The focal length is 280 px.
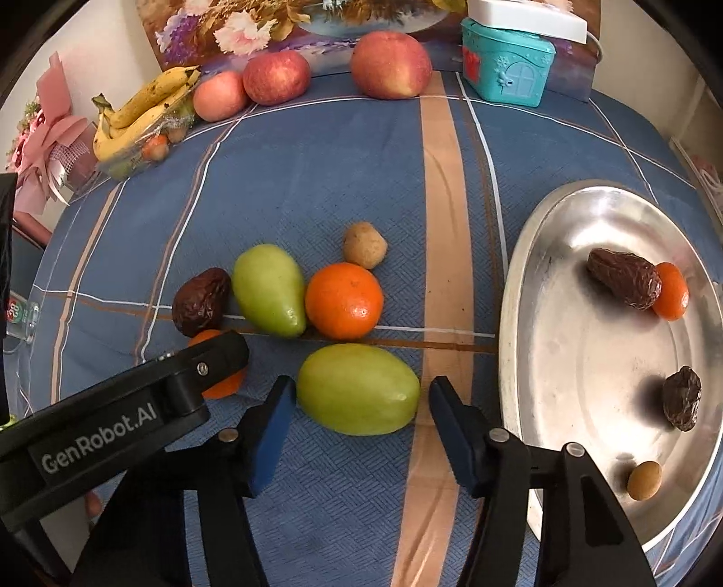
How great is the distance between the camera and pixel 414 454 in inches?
4.57

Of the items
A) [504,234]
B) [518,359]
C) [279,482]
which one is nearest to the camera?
[518,359]

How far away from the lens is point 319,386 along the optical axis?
4.10 inches

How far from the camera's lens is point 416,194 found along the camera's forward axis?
15.6 centimetres

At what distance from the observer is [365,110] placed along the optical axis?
0.647ft

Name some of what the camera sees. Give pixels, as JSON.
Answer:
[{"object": "orange", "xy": [222, 383]}]

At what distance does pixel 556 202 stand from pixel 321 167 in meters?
0.154

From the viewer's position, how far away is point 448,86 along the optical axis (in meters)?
0.206

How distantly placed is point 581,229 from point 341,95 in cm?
24.4

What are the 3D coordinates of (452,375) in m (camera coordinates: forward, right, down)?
(0.125, 0.044, 0.031)

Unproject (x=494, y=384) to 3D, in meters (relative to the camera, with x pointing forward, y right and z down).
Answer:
(0.120, 0.065, 0.036)

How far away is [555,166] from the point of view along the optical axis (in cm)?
14.9

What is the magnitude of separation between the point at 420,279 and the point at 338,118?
167 millimetres

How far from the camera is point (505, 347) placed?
0.096m

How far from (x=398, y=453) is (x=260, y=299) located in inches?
3.82

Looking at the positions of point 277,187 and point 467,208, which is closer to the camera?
point 467,208

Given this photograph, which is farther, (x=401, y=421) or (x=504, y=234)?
(x=504, y=234)

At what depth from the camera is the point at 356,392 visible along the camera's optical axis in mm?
100
